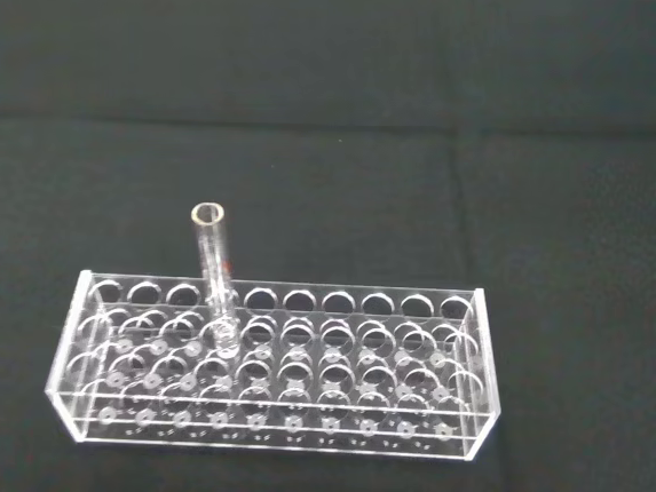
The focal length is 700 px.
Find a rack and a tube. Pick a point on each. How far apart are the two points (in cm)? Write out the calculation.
Rack: pixel (273, 372), depth: about 45.8 cm
Tube: pixel (208, 275), depth: about 40.1 cm
Difference across the image: about 7.7 cm
Depth difference = 45.8 - 40.1 = 5.7 cm
Straight-line distance = sqrt(difference across the image^2 + depth difference^2) = sqrt(7.7^2 + 5.7^2) = 9.6 cm
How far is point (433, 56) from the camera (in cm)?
69.3
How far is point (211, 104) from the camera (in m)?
0.647
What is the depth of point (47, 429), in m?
0.452
